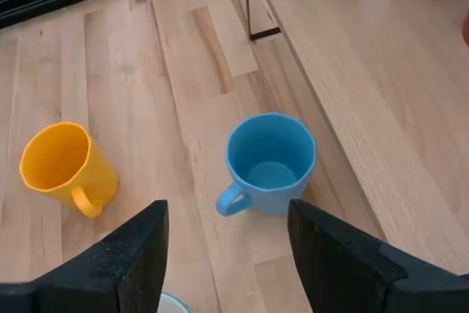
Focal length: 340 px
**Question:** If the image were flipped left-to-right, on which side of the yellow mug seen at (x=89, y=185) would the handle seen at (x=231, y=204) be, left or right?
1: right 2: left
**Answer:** 2

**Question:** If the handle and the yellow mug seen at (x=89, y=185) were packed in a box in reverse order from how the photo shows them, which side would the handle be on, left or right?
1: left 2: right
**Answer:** 1

